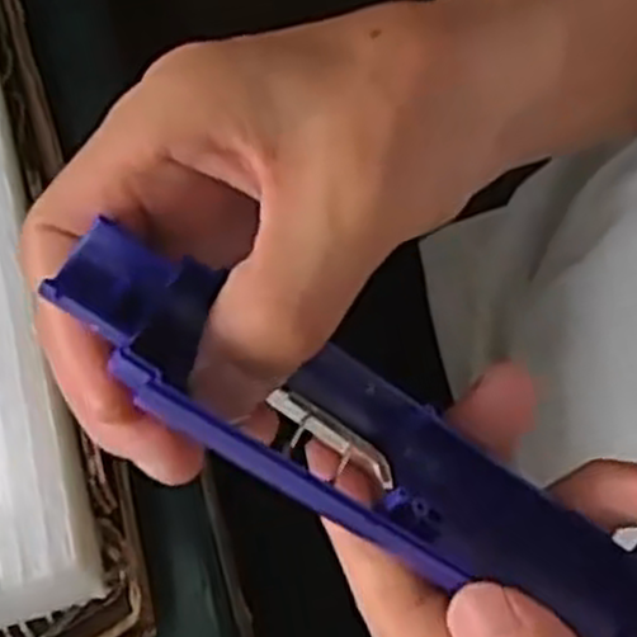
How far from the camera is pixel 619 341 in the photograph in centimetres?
38.4

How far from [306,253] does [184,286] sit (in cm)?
3.1

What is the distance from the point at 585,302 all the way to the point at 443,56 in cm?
20.8

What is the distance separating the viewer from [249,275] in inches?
8.64

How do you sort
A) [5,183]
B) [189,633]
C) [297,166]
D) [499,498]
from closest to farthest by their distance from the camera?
1. [297,166]
2. [499,498]
3. [5,183]
4. [189,633]

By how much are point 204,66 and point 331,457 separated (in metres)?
0.096

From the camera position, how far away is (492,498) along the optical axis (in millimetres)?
242

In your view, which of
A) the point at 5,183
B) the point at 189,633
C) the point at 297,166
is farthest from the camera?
the point at 189,633

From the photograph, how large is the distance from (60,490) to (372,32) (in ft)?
0.457

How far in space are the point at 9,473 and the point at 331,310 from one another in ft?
0.345

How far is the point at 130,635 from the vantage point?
0.292 m

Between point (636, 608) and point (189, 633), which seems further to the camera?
point (189, 633)

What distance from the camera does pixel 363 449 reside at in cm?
24.0

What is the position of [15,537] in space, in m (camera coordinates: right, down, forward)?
(-0.076, 0.055, 0.260)

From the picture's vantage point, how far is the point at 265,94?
22.4cm

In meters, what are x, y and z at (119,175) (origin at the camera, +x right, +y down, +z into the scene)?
(-0.044, -0.032, 0.225)

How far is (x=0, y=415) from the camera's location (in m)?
0.274

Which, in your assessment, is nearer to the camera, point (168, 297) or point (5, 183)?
point (168, 297)

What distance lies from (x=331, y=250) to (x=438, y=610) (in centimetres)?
8.2

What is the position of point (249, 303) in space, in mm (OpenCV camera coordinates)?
(-15, -3, 217)

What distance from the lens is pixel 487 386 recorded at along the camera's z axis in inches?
9.55

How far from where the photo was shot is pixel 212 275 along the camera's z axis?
231 millimetres
